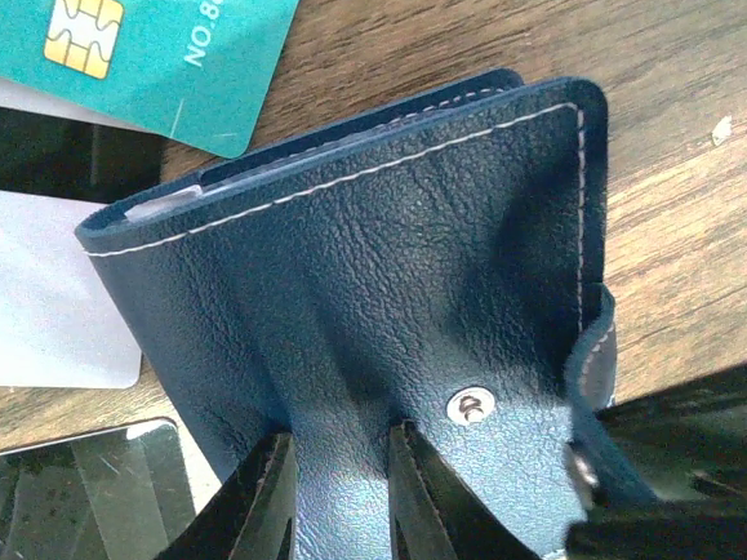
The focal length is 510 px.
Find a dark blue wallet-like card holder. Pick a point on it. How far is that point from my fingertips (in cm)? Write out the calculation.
Where the fingertips would meet: pixel (342, 460), depth: about 9.5 cm
Dark blue wallet-like card holder: pixel (399, 258), depth: about 7.6 cm
Ahead = object depth - fingertip depth = 7.6 - 9.5 = -1.9 cm
Right of the fingertips: about 0.8 cm
Down from the fingertips: about -3.7 cm
Distance = sqrt(ahead^2 + right^2 + down^2) = sqrt((-1.9)^2 + 0.8^2 + (-3.7)^2) = 4.2 cm
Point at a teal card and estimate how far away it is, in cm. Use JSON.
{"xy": [167, 47], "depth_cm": 7.6}
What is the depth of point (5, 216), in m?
0.079
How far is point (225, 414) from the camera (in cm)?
8.7
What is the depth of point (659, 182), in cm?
11.5
